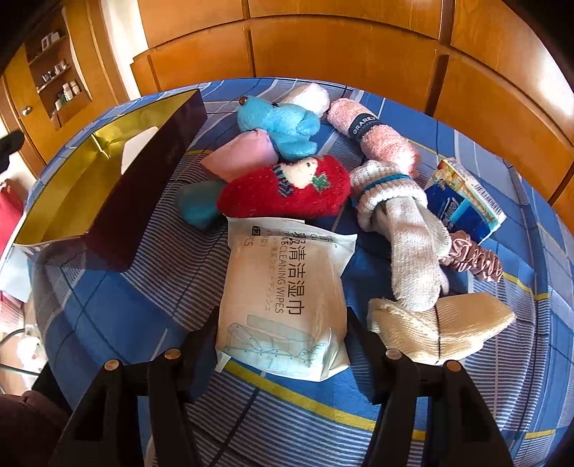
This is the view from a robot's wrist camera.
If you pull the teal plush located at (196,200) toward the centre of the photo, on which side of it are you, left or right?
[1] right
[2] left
1
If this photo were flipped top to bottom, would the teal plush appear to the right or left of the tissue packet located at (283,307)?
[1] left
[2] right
1
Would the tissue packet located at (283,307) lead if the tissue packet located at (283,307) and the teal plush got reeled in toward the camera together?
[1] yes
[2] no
1
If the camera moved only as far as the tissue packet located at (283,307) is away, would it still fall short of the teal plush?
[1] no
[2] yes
2
